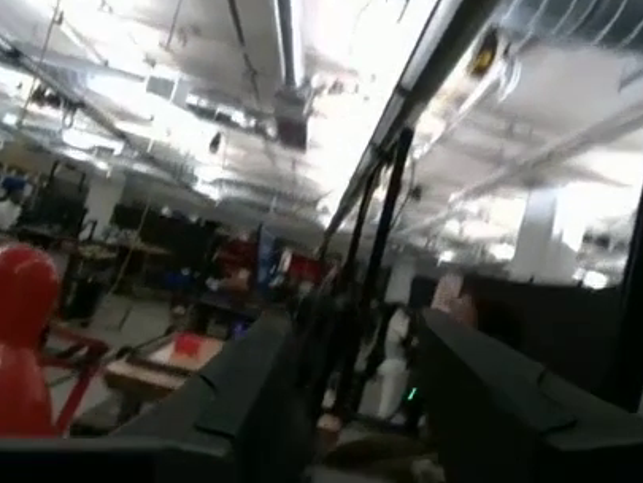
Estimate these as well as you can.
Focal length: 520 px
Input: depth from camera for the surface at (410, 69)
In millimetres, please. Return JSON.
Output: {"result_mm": 2581}
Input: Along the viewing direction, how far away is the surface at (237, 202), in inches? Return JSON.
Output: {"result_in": 222.9}
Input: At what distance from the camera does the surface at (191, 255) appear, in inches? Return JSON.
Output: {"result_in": 217.8}
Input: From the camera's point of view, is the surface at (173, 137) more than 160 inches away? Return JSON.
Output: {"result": true}
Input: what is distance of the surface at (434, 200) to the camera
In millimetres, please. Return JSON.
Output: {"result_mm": 5398}
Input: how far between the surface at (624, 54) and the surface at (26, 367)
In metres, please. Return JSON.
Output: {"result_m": 2.719}
